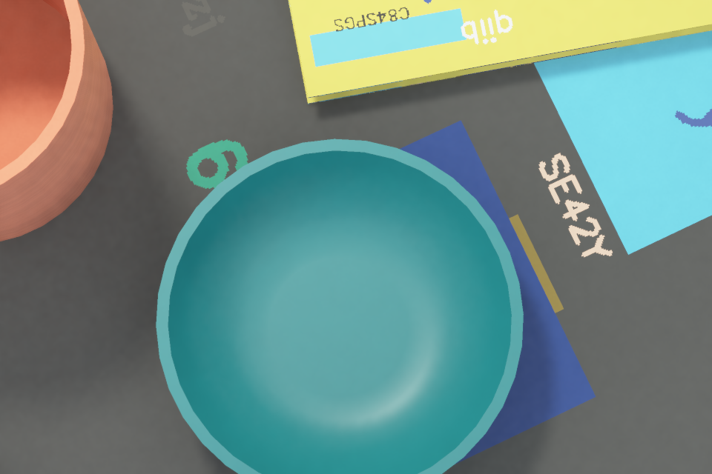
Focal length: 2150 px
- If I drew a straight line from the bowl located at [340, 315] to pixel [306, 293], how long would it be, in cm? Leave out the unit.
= 1.0
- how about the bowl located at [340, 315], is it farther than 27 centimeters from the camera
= Yep
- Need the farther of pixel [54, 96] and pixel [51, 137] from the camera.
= pixel [54, 96]
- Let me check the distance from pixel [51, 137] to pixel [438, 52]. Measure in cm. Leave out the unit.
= 12.1
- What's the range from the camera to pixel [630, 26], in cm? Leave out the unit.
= 57.1
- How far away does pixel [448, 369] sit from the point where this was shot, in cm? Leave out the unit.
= 56.1
